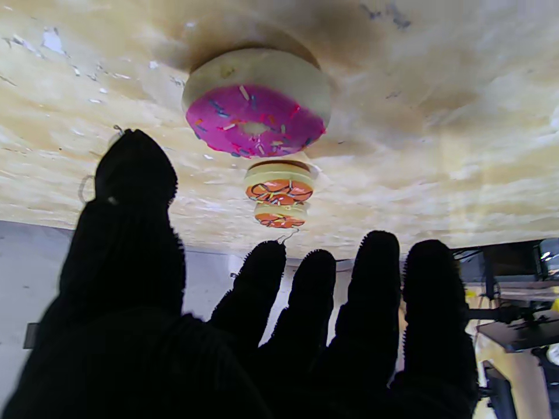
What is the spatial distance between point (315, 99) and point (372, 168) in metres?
0.111

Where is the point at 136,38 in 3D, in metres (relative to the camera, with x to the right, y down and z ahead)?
(-0.052, -0.062, 0.112)

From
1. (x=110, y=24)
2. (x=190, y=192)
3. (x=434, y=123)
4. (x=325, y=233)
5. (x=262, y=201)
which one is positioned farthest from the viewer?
(x=325, y=233)

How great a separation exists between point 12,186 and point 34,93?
0.195m

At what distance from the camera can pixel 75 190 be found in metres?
0.279

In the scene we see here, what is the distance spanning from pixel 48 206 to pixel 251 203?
0.241 metres

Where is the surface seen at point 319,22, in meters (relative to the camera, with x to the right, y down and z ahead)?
(0.013, -0.062, 0.107)

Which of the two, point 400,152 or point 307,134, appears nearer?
point 307,134

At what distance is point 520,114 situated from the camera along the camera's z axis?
156 millimetres

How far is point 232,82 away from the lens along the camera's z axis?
106 millimetres

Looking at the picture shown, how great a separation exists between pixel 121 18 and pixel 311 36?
6.5cm

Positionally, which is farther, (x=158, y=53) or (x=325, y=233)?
(x=325, y=233)

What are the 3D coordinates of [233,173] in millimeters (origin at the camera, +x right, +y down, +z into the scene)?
(-34, -27, 232)

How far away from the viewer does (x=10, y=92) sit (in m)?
0.142

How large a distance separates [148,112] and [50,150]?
3.90 inches

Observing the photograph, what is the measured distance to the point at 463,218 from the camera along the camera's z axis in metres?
0.325

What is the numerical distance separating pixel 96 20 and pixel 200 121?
4.8cm

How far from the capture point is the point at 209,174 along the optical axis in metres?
0.235

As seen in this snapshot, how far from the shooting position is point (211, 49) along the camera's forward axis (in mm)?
117

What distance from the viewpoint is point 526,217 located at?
1.044 feet

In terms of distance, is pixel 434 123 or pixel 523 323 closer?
pixel 434 123

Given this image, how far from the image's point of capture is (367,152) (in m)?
0.195

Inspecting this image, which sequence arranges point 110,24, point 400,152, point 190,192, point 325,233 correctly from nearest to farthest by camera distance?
point 110,24, point 400,152, point 190,192, point 325,233
